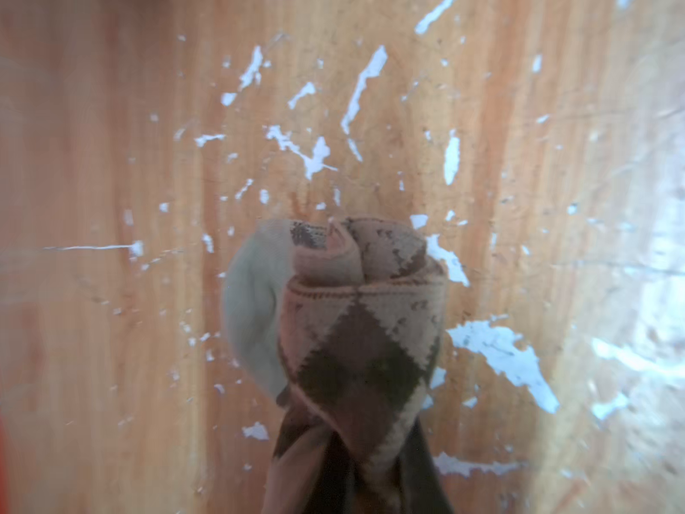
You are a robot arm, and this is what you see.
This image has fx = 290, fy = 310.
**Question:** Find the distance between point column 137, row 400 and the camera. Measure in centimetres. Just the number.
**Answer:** 23.7

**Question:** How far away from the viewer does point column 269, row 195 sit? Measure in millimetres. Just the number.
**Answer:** 143

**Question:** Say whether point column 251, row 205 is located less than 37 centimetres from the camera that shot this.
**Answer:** yes

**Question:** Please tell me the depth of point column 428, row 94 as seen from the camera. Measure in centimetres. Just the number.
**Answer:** 9.8

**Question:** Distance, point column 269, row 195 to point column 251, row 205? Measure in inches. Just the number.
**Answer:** 0.5

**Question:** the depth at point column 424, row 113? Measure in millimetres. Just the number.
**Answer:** 99

